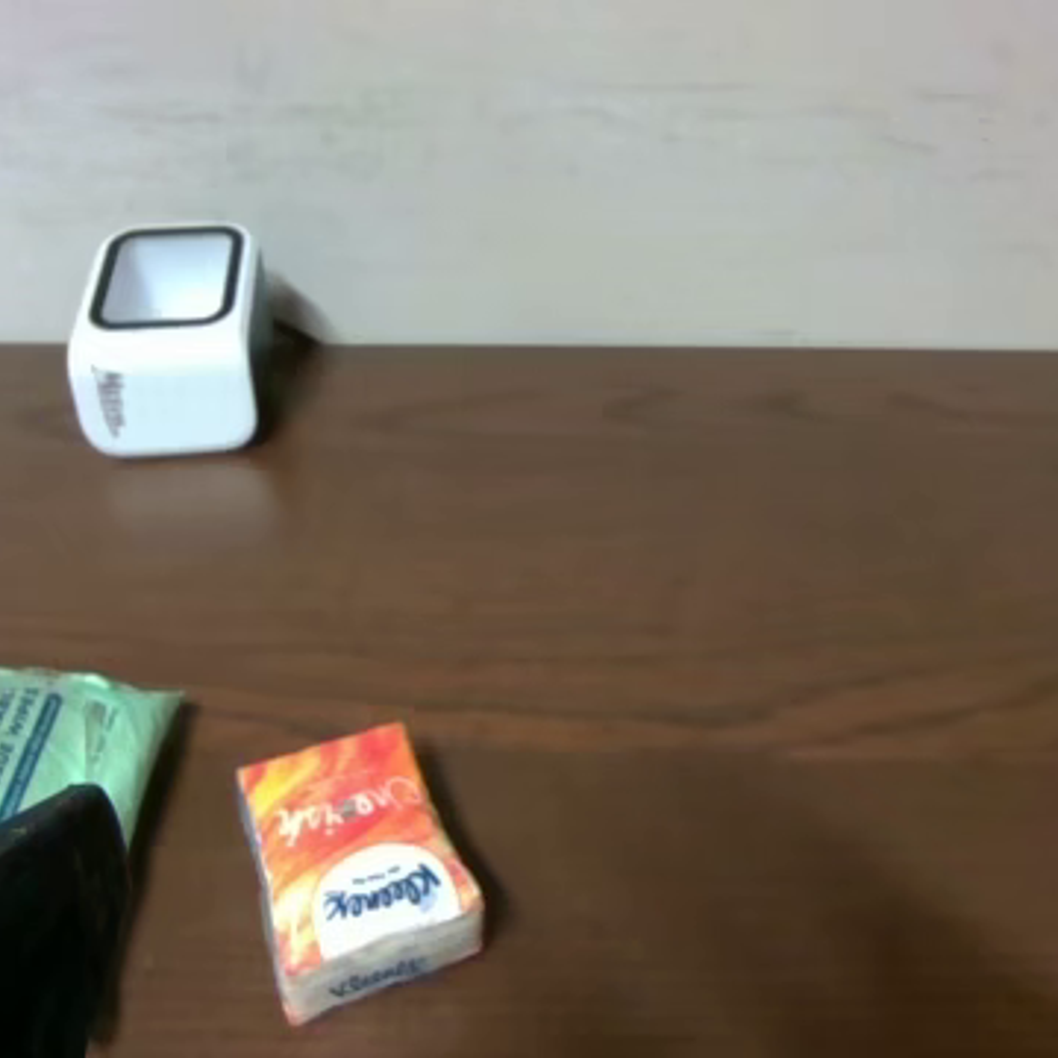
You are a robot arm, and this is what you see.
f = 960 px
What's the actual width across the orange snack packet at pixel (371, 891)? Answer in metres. 0.05 m.
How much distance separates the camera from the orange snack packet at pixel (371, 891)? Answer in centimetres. 24 cm.
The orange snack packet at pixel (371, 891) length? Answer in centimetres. 7 cm.
